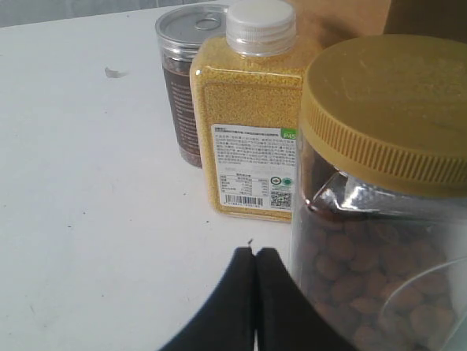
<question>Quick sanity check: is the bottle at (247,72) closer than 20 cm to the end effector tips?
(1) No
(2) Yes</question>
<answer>(2) Yes</answer>
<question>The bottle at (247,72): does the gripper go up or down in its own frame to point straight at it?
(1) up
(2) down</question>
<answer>(1) up</answer>
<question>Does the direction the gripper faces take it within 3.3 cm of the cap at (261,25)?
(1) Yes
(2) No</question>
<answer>(2) No</answer>
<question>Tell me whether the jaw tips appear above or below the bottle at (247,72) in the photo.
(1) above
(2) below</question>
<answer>(2) below</answer>
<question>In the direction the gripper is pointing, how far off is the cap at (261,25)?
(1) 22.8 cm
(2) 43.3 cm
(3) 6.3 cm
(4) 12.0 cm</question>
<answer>(4) 12.0 cm</answer>
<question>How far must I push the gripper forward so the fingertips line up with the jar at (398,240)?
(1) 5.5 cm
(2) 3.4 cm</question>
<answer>(2) 3.4 cm</answer>
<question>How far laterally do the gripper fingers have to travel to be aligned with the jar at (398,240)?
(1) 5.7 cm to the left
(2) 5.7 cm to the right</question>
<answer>(2) 5.7 cm to the right</answer>
